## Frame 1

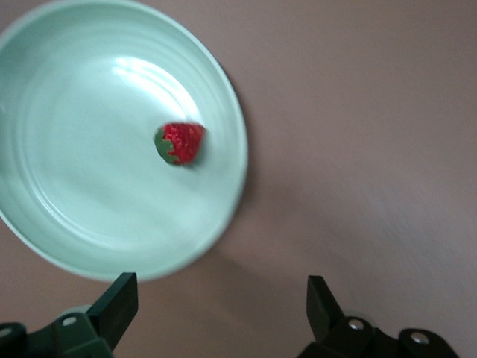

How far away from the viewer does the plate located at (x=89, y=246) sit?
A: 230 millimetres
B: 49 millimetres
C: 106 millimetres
A
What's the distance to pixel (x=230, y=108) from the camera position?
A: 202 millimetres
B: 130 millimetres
A
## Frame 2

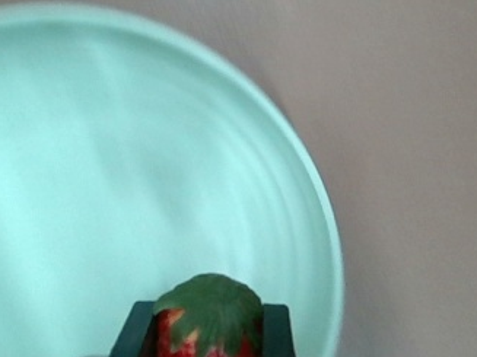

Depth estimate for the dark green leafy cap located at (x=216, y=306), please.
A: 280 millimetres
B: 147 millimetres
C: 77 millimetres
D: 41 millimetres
B
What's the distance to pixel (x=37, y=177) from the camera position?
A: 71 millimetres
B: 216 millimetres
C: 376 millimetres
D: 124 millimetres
B
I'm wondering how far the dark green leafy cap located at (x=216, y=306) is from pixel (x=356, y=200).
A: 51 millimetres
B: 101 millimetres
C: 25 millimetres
B
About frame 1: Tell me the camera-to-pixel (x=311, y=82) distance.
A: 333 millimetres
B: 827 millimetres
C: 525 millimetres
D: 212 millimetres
D
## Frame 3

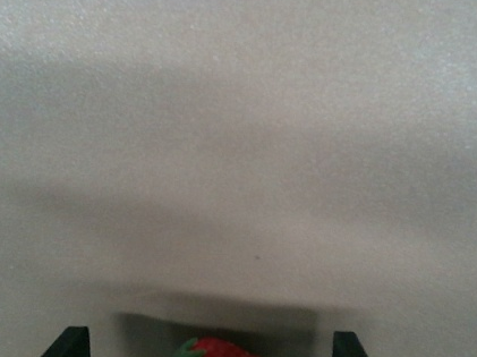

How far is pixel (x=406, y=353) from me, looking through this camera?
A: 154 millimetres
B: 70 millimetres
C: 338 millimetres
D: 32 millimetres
A
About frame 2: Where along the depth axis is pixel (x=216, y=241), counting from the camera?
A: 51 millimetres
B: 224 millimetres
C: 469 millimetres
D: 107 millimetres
B
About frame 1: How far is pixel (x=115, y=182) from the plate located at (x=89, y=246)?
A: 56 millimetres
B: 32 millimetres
A
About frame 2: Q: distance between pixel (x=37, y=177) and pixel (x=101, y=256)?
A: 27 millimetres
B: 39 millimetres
B
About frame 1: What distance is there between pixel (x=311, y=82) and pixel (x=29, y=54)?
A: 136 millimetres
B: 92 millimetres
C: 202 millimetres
C
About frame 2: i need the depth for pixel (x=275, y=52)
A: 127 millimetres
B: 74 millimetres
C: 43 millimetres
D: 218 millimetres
D
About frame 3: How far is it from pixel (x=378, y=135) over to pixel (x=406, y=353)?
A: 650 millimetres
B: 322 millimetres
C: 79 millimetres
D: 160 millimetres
C
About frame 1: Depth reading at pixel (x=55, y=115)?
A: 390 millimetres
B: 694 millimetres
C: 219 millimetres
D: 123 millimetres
C
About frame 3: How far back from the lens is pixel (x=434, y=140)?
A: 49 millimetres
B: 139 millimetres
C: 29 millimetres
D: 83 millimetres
B
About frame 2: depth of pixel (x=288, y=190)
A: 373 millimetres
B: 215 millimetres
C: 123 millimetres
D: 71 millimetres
B
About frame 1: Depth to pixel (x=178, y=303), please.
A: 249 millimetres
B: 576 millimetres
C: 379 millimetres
A
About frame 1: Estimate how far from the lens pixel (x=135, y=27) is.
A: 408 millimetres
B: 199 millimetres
B
